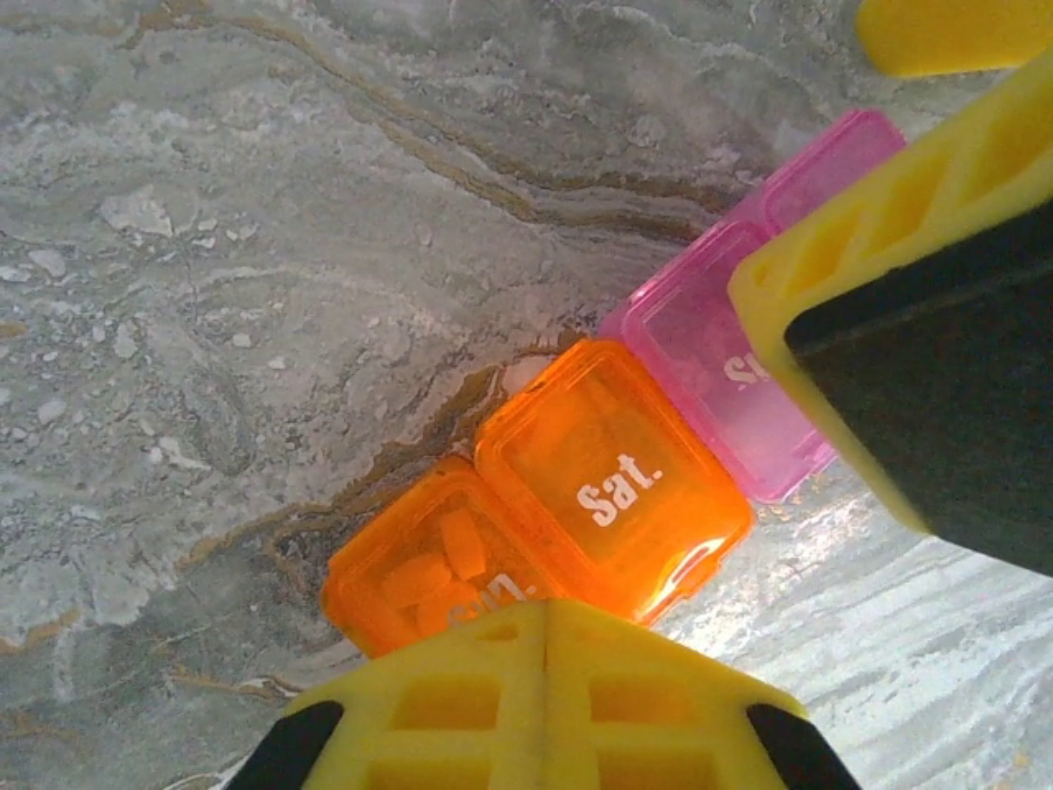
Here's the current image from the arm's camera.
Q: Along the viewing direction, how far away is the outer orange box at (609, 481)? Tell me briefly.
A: I'd estimate 3.8 in.
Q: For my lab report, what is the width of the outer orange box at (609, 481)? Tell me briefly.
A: roughly 1.1 in
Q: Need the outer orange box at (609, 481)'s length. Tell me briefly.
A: Maybe 1.6 in.
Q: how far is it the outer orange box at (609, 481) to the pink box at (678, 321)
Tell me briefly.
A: roughly 1.0 in
